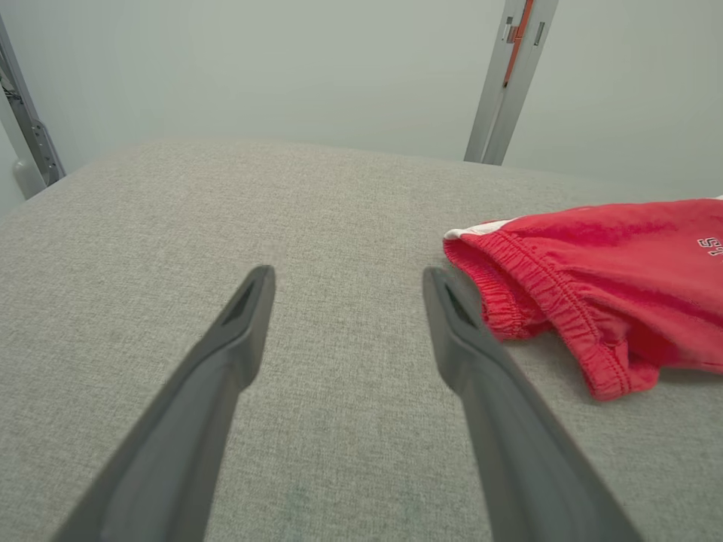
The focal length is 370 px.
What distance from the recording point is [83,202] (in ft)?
1.05

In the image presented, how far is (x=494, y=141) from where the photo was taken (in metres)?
0.73

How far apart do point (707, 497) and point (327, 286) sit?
0.23 meters

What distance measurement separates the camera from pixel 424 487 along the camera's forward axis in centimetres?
17.3

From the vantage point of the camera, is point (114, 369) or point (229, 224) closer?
point (114, 369)

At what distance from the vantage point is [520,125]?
2.312ft

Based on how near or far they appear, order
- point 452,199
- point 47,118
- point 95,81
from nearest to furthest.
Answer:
point 452,199
point 95,81
point 47,118

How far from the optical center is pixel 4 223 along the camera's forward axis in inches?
11.80

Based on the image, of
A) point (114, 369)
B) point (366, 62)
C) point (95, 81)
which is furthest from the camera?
point (95, 81)

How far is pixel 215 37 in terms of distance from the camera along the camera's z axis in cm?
65.4

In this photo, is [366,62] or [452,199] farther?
[366,62]

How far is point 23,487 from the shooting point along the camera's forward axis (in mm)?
156

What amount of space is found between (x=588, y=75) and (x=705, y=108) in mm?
218

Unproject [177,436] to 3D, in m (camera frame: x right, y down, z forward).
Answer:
(-0.031, 0.028, 0.060)

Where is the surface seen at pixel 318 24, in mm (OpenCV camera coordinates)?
(-75, -440, 627)

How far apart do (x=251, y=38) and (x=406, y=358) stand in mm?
691

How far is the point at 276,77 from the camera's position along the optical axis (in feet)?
2.27

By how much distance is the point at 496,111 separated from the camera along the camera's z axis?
0.69 metres

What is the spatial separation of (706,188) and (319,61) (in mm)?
795

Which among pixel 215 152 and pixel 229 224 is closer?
pixel 229 224

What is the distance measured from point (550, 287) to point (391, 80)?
23.64 inches

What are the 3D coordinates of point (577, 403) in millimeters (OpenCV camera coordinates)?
(116, 71, 206)

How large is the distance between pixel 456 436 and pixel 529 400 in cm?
13.5
